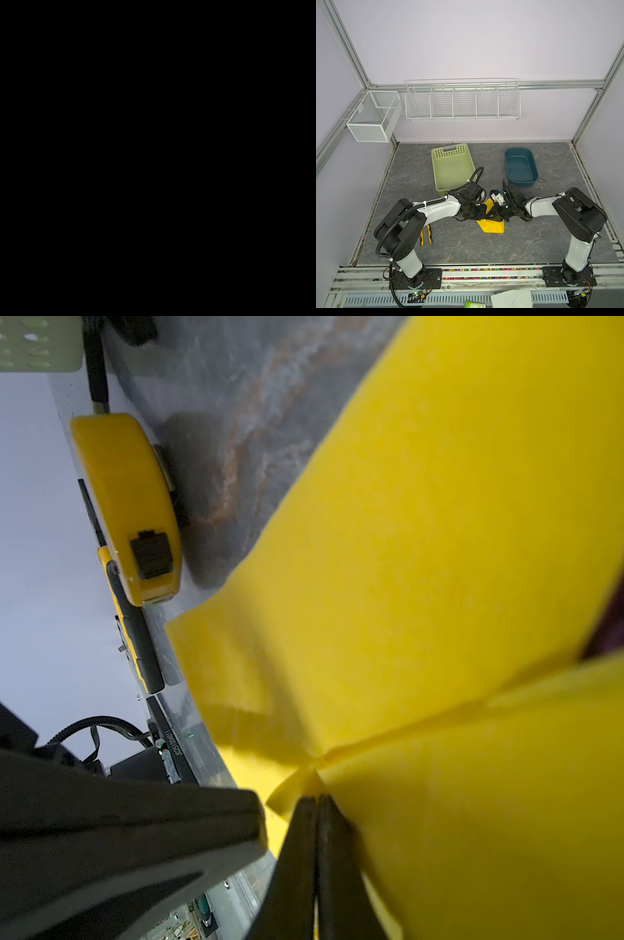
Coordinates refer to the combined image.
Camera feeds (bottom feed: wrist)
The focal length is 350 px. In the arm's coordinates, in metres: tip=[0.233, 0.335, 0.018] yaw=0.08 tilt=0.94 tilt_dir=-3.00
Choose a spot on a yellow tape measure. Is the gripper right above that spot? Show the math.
Yellow tape measure: at (128, 504)
Where the gripper would land: (312, 816)
Error right in the image: about -0.078 m
Error up in the image: about 0.064 m
Image right, in the arm's axes = (cos(yaw), sin(yaw)) = (cos(0.08), sin(0.08)) = (0.997, 0.080)
Image up, in the arm's axes = (-sin(yaw), cos(yaw)) = (-0.080, 0.997)
Move = error right * image right + error up * image up = -0.078 * (0.997, 0.080) + 0.064 * (-0.080, 0.997) = (-0.083, 0.058) m
Goal = tip + move = (0.233, 0.335) + (-0.083, 0.058) = (0.150, 0.393) m
Distance to move = sqrt((-0.083)^2 + 0.058^2) = 0.101 m
Lined up (within 0.02 m)? 0.101 >= 0.02, so no
